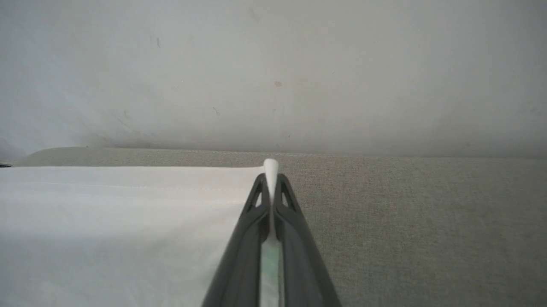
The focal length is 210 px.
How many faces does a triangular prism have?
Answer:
A triangular prism has five faces.
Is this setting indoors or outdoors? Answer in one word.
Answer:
Indoors
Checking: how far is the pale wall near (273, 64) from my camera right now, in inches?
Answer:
10.4in
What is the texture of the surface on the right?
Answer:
It has a fine, woven-looking grain, like fabric.
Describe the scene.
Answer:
A dark gripper points away from the camera, with its tips at a corner of a smooth white sheet of material. The sheet lies over a grey-brown, fabric-like surface on the left. Behind it is a pale wall with a few small marks.
